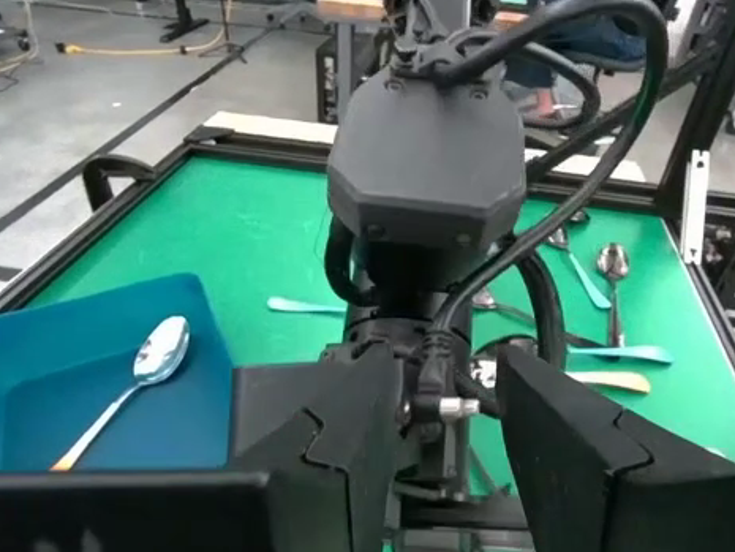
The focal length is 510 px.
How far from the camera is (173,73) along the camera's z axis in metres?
3.42

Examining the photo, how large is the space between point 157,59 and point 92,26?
0.93 m

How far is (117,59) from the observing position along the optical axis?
3.59 meters

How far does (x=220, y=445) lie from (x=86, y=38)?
14.203 ft

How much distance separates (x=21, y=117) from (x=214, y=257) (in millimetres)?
2862

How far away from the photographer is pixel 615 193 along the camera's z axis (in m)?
0.74

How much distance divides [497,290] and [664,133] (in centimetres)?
291.4

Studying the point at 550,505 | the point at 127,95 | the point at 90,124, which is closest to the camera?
the point at 550,505

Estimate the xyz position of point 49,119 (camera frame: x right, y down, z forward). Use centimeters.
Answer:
(-168.0, -82.9, 280.6)

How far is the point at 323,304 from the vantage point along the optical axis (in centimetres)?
55.2

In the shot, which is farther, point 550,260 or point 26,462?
point 550,260

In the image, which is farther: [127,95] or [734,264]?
[127,95]

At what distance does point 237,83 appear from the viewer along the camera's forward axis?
3.32 meters

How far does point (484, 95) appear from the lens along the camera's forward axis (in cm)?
15.7

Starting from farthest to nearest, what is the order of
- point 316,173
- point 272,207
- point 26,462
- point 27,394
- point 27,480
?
point 316,173
point 272,207
point 27,394
point 26,462
point 27,480

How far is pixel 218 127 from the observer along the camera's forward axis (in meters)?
0.87

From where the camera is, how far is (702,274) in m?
0.60

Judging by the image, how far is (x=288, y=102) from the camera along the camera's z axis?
311.4 cm

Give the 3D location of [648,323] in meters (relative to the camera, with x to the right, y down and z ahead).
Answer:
(0.305, 0.052, 0.535)

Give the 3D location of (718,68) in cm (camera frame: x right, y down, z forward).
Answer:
(42.7, -25.2, 59.4)

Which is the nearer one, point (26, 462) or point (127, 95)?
point (26, 462)

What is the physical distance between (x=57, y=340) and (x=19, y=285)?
13.1 cm

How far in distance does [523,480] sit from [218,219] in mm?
639
